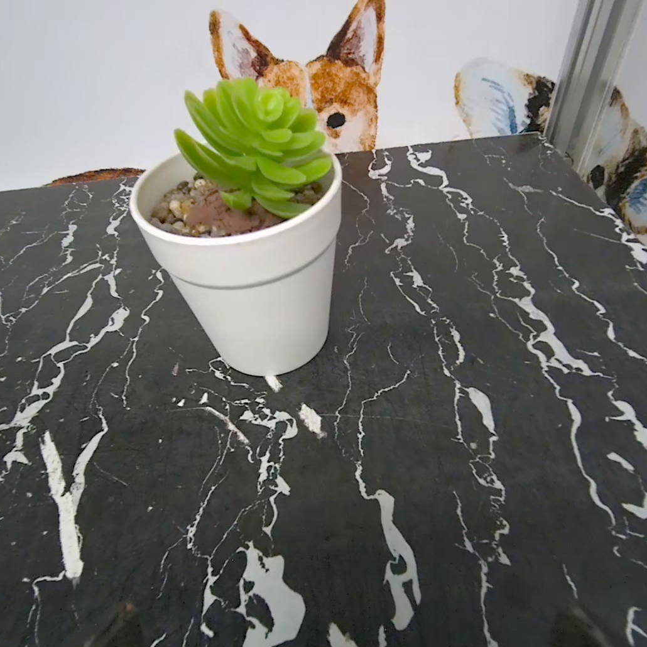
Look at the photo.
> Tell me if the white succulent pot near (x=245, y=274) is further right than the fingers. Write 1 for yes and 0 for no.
0
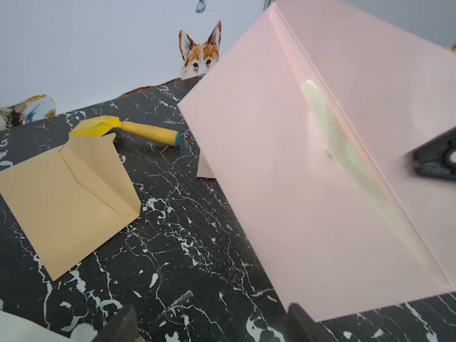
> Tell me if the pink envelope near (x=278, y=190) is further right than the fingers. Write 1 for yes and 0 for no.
1
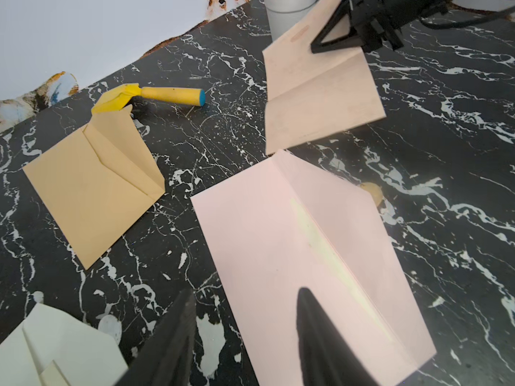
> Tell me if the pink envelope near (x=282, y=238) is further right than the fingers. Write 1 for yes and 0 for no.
1
